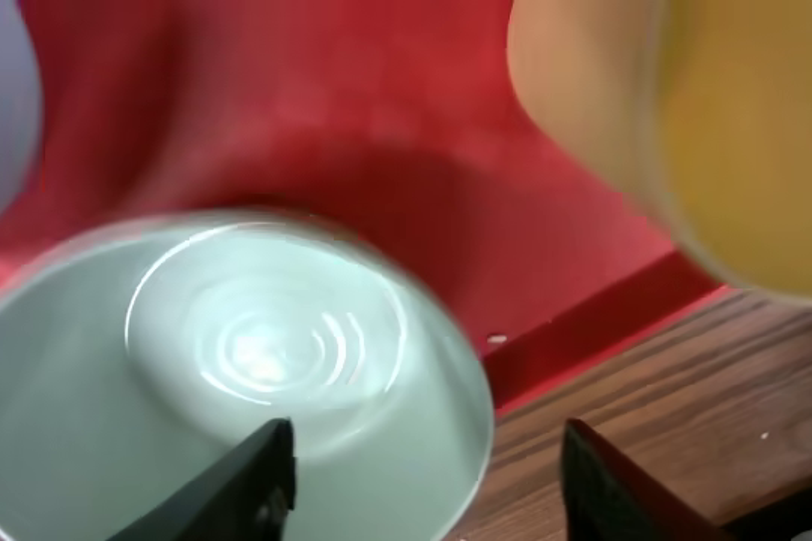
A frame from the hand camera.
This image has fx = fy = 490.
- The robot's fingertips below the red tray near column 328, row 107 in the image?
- Yes
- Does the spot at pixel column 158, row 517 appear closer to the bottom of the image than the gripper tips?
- Yes
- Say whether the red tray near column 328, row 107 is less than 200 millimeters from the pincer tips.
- Yes
